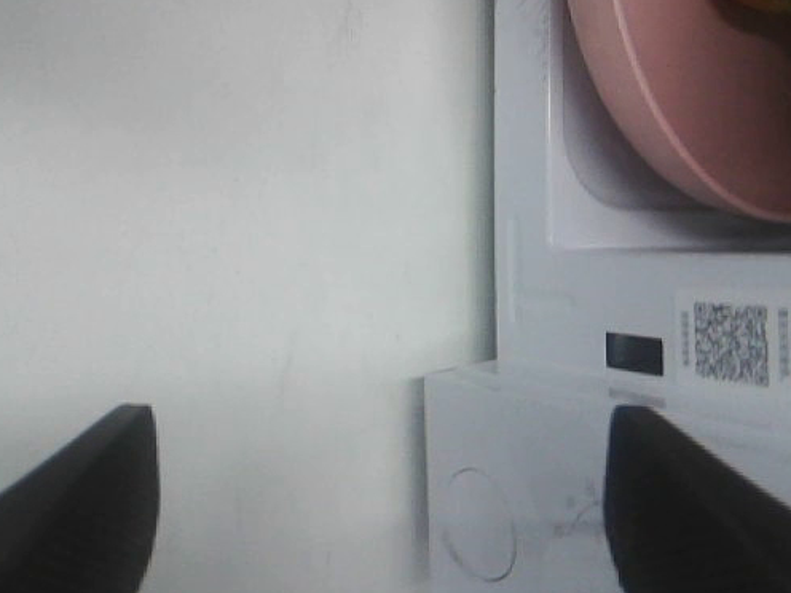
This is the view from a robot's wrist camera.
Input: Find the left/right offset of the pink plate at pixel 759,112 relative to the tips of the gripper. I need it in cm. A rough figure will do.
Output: right 15
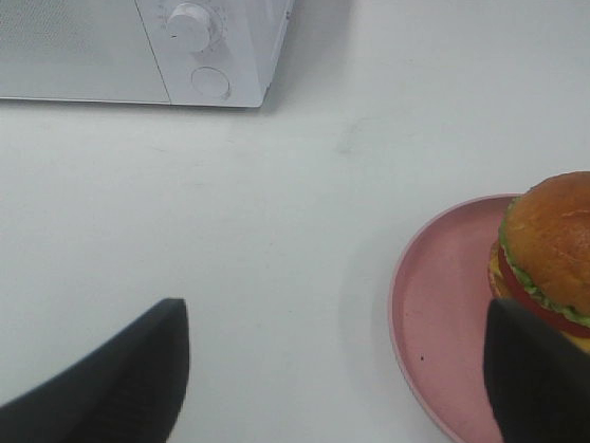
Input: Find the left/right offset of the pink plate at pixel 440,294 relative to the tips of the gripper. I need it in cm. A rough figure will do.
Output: right 8
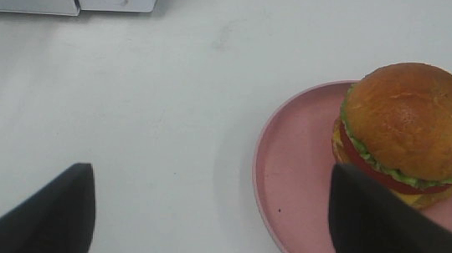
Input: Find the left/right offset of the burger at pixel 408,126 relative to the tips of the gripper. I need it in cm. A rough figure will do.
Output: right 15
